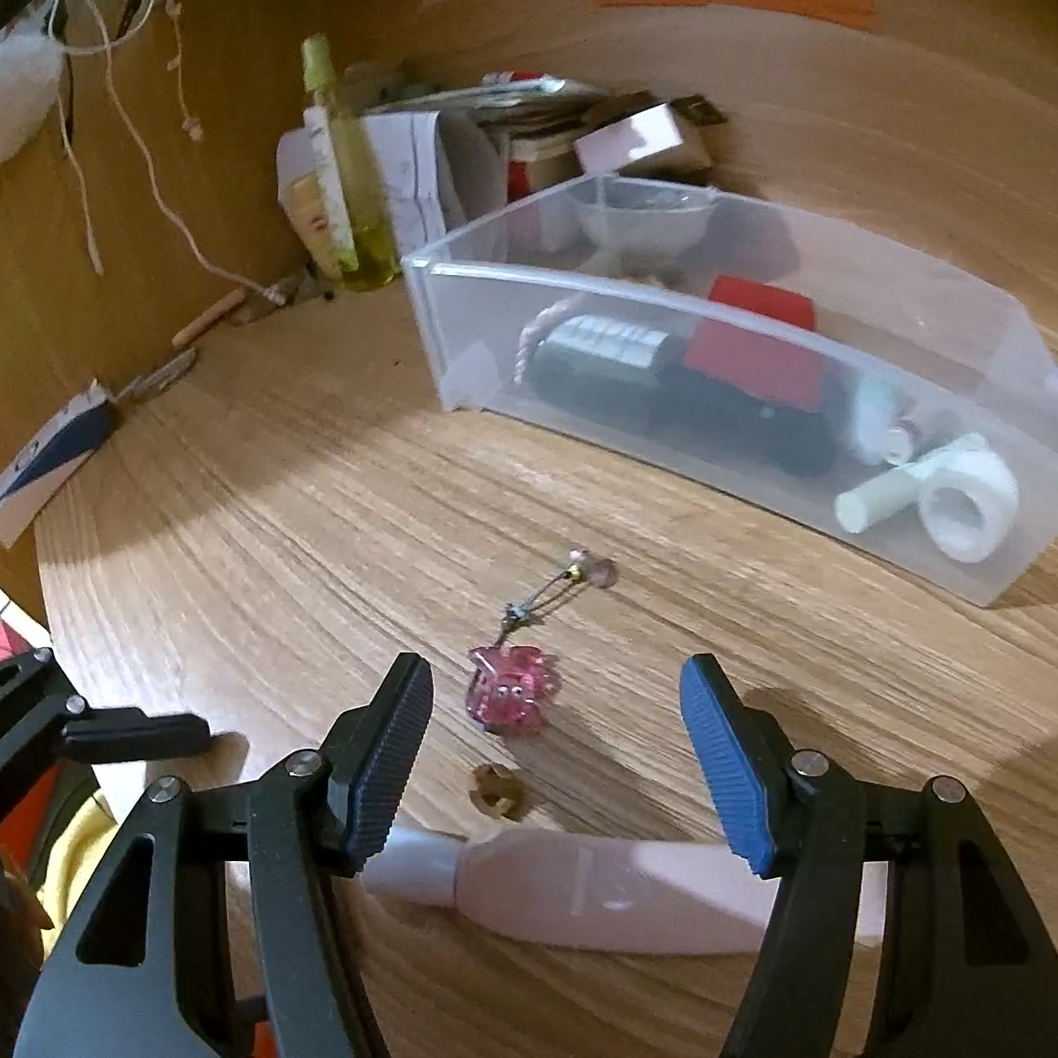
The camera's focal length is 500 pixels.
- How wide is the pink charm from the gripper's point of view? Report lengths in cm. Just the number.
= 2.6
